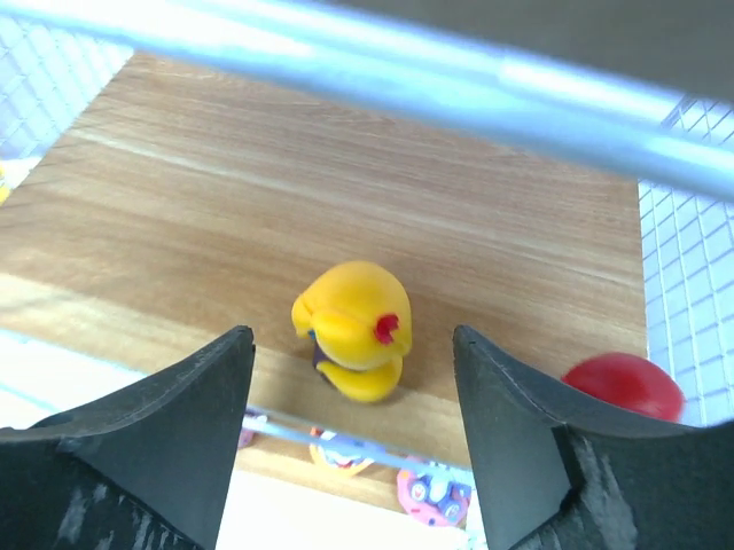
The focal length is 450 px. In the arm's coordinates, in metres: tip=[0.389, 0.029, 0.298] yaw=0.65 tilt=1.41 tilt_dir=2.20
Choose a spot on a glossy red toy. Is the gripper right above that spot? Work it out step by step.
Glossy red toy: pixel (625, 380)
Where the gripper would land: (351, 337)
Offset right in the picture ≈ 0.082 m
Offset up in the picture ≈ -0.018 m
Picture right, in the arm's axes = (cos(yaw), sin(yaw)) = (cos(0.65), sin(0.65)) = (0.796, 0.605)
Picture up, in the arm's axes = (-sin(yaw), cos(yaw)) = (-0.605, 0.796)
Move = offset right × picture right + offset up × picture up = 0.082 × (0.796, 0.605) + (-0.018) × (-0.605, 0.796) = (0.076, 0.035) m
New position = tip + move = (0.389, 0.029) + (0.076, 0.035) = (0.465, 0.064) m
Length of the move = √(0.076² + 0.035²) = 0.084 m
Lined up (within 0.02 m)? 0.084 ≥ 0.02, so no
